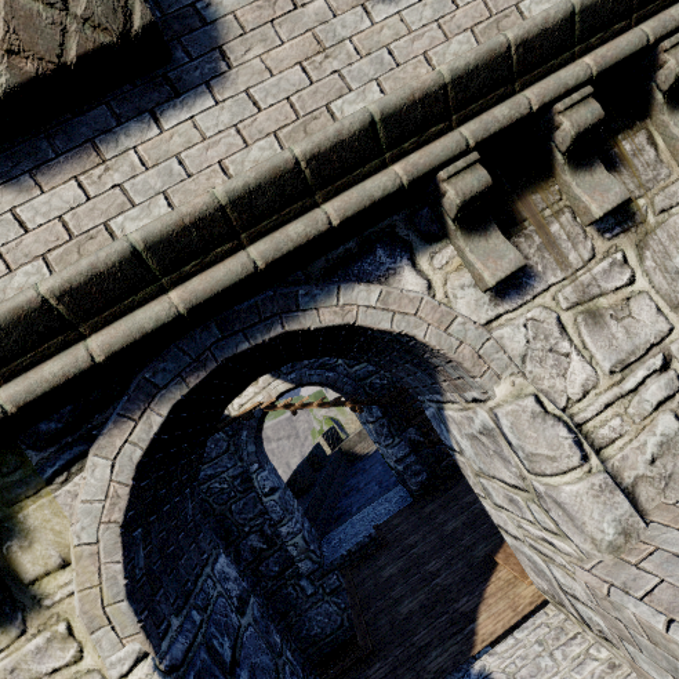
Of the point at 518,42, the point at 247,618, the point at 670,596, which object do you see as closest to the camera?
the point at 670,596

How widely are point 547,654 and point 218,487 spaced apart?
8.03 metres

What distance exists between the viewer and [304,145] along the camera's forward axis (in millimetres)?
2750

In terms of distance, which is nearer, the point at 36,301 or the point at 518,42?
the point at 36,301

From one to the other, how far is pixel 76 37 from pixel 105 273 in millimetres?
1167

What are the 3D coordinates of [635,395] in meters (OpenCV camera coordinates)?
(2.29, 0.44, 3.26)

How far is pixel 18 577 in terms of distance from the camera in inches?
108

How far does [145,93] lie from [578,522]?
12.9 feet

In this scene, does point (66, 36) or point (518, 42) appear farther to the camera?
point (518, 42)

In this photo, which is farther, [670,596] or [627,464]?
[627,464]

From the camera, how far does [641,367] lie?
3.29 metres

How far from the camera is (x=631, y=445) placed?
320 centimetres

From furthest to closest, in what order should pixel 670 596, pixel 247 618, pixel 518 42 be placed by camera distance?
pixel 247 618
pixel 518 42
pixel 670 596

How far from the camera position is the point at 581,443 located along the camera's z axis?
2970 millimetres

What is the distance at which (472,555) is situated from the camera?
6839 millimetres

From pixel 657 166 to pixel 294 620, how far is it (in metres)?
11.1

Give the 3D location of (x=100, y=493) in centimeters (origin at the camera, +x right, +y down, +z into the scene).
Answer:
(-150, 98, 278)

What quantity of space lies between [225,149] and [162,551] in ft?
9.67

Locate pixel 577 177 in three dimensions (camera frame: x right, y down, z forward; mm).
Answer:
(1798, -1199, 3356)

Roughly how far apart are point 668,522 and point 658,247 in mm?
2099

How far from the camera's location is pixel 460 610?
5718 mm

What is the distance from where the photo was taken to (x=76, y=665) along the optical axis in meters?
2.68

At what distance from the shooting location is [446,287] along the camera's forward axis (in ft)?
10.7
